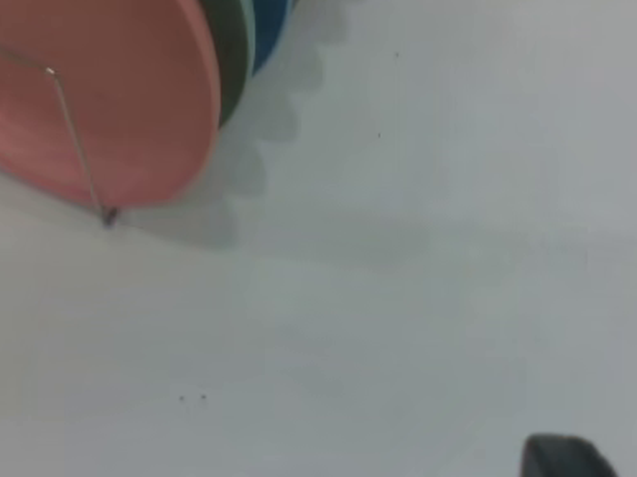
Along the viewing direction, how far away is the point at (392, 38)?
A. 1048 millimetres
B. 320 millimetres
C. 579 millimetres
C. 579 millimetres

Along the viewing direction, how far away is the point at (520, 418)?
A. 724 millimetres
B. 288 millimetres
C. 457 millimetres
C. 457 millimetres

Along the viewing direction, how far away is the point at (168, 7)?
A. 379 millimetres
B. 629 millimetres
A. 379 millimetres

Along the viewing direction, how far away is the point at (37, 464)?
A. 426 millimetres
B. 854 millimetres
A. 426 millimetres

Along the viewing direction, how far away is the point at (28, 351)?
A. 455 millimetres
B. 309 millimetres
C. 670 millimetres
A. 455 millimetres

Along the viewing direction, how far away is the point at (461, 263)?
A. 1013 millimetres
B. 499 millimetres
B. 499 millimetres

